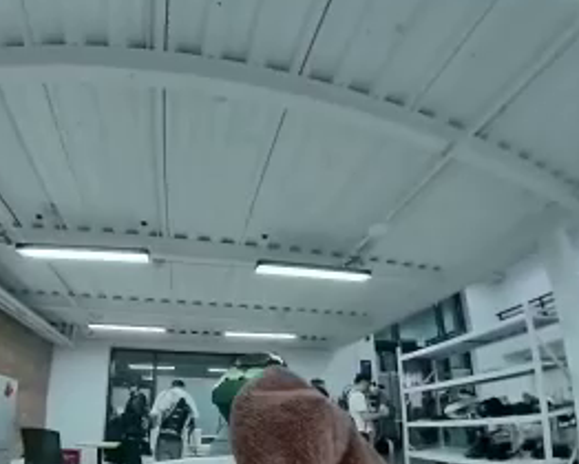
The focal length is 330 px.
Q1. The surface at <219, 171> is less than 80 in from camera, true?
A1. no

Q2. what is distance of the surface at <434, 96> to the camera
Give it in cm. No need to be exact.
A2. Its depth is about 200 cm.

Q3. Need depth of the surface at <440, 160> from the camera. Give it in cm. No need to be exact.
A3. Around 247 cm.

